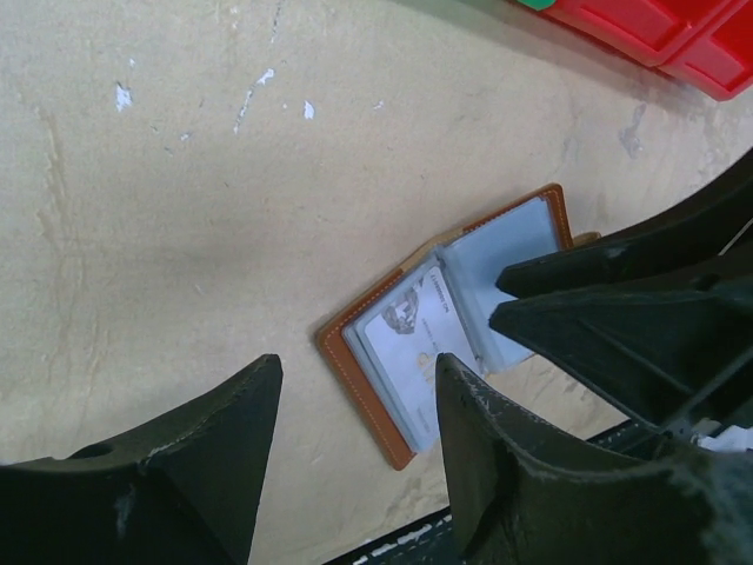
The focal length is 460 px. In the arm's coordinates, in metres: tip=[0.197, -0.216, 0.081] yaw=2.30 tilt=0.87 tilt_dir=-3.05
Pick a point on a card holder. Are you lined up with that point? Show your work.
Card holder: at (464, 259)
Going straight down, the gripper lands at: (272, 321)
Error right in the picture: about 0.101 m
Error up in the picture: about 0.023 m
Picture right, in the arm's axes = (cos(yaw), sin(yaw)) = (cos(2.30), sin(2.30)) = (-0.666, 0.746)
Picture up, in the arm's axes = (-sin(yaw), cos(yaw)) = (-0.746, -0.666)
Move = error right * picture right + error up * picture up = 0.101 * (-0.666, 0.746) + 0.023 * (-0.746, -0.666) = (-0.084, 0.060) m
Target = tip + move = (0.197, -0.216) + (-0.084, 0.060) = (0.113, -0.156) m
Distance to move = sqrt((-0.084)^2 + 0.060^2) = 0.103 m
Lined up (within 0.02 m)? 0.103 >= 0.02, so no
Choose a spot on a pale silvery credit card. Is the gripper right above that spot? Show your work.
Pale silvery credit card: at (417, 328)
Going straight down, the gripper lands at: (272, 321)
Error right in the picture: about 0.073 m
Error up in the picture: about -0.011 m
Picture right, in the arm's axes = (cos(yaw), sin(yaw)) = (cos(2.30), sin(2.30)) = (-0.666, 0.746)
Picture up, in the arm's axes = (-sin(yaw), cos(yaw)) = (-0.746, -0.666)
Move = error right * picture right + error up * picture up = 0.073 * (-0.666, 0.746) + (-0.011) * (-0.746, -0.666) = (-0.040, 0.062) m
Target = tip + move = (0.197, -0.216) + (-0.040, 0.062) = (0.157, -0.154) m
Distance to move = sqrt((-0.040)^2 + 0.062^2) = 0.074 m
Lined up (within 0.02 m)? 0.074 >= 0.02, so no
